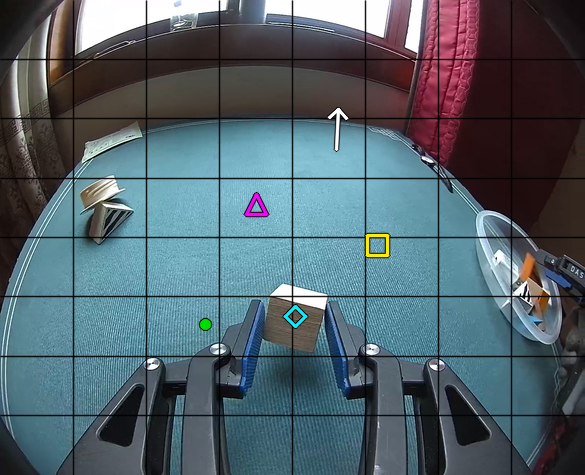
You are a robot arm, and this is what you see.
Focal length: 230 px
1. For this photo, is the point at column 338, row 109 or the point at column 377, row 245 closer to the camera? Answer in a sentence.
The point at column 377, row 245 is the nearer one.
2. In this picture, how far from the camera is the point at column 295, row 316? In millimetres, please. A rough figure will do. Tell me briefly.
113 millimetres.
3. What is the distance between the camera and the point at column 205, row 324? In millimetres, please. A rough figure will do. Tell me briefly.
144 millimetres.
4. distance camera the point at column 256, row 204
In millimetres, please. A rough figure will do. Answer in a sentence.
The point at column 256, row 204 sits about 233 millimetres away.
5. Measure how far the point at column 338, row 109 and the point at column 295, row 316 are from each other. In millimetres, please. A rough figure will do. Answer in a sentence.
They're about 574 millimetres apart.
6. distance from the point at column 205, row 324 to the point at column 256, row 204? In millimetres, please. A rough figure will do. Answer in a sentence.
That's roughly 135 millimetres.
